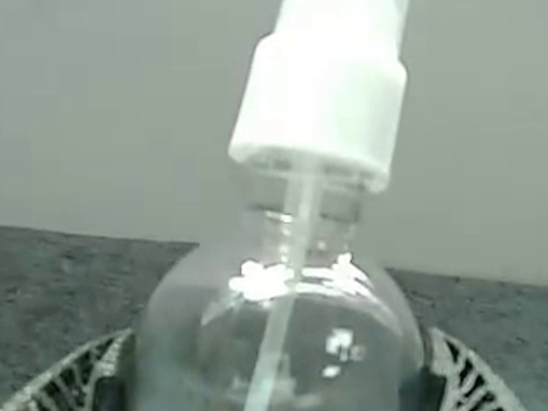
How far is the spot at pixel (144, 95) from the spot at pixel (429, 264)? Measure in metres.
0.166

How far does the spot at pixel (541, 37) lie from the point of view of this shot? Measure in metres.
0.344

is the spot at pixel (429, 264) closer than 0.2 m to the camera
no

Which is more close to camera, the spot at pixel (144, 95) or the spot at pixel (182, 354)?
spot at pixel (182, 354)

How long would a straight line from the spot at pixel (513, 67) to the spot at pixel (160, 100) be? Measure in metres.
0.156

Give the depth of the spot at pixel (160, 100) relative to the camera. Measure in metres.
0.299

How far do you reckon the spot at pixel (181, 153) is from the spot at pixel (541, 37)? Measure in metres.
0.163

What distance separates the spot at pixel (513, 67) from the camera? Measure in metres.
0.347

